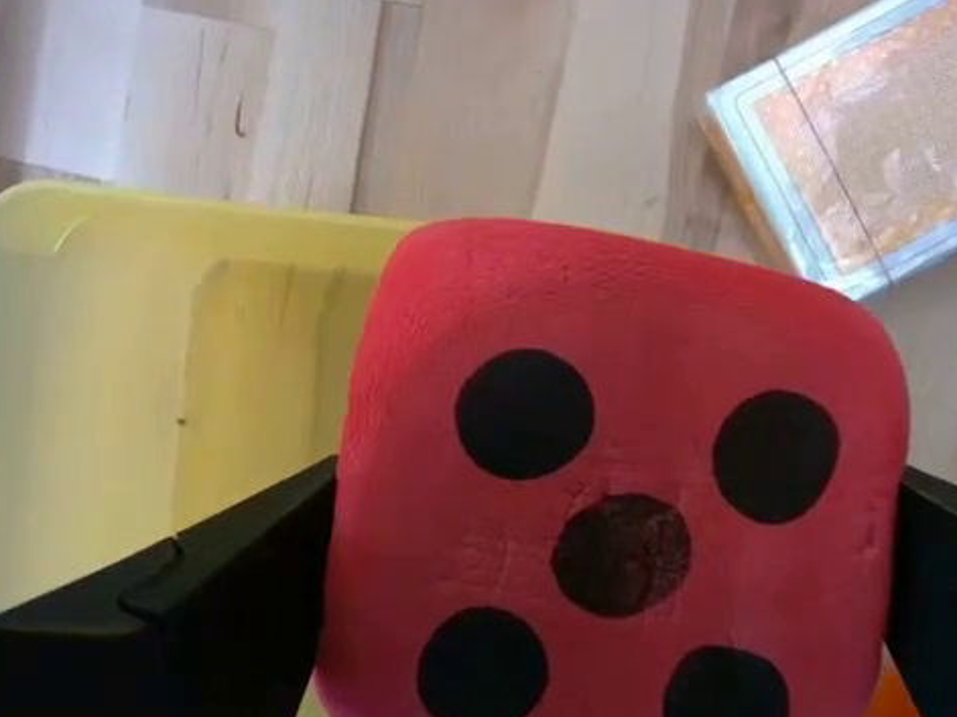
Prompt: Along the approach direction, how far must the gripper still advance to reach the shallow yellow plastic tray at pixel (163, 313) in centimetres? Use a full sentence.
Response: Only counting the approach direction, the shallow yellow plastic tray is forward of the fingertip plane by 10.1 cm.

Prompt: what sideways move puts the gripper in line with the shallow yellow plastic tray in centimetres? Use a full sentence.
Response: The lateral move that lines the hand up with the shallow yellow plastic tray is 12.6 cm left.

